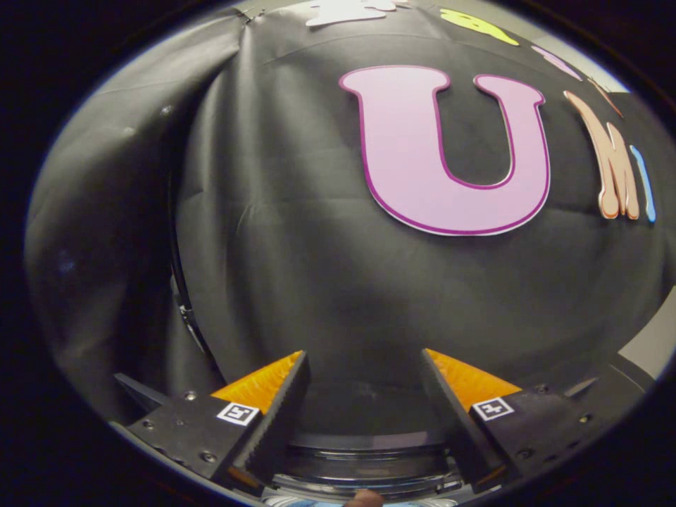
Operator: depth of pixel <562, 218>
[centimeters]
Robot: Roughly 21.7 cm from the viewpoint.
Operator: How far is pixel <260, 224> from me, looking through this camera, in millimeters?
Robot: About 309 mm from the camera.
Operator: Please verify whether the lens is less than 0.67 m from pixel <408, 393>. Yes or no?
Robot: Yes
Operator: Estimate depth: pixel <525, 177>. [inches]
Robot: About 8.6 in.
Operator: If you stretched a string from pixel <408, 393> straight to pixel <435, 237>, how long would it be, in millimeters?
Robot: approx 325 mm
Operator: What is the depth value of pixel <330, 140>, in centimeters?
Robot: Somewhere near 27.8 cm.
